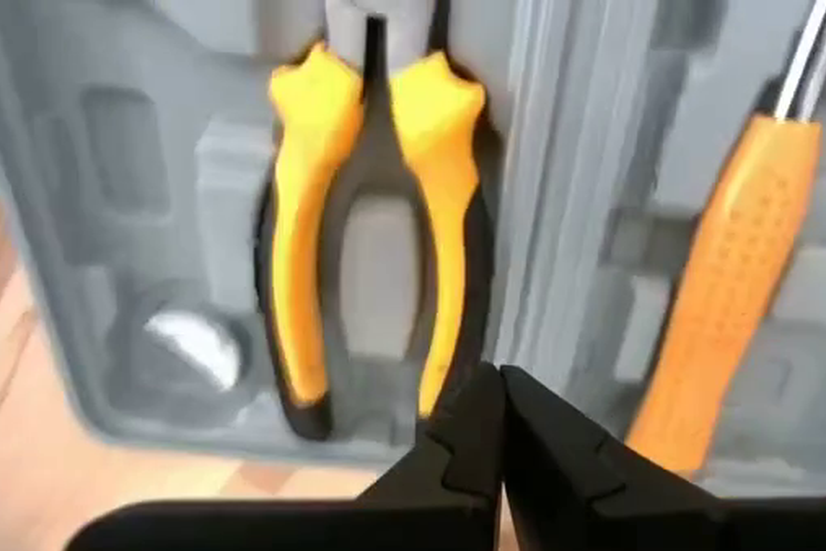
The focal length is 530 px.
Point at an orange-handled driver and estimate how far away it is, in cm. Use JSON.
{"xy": [753, 217], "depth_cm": 12.0}
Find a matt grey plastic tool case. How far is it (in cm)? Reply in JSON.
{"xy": [101, 108], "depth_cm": 12.4}
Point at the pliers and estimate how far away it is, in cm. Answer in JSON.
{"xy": [315, 87], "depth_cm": 10.7}
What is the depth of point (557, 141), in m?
0.110
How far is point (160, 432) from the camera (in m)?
0.161
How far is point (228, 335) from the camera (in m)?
0.150
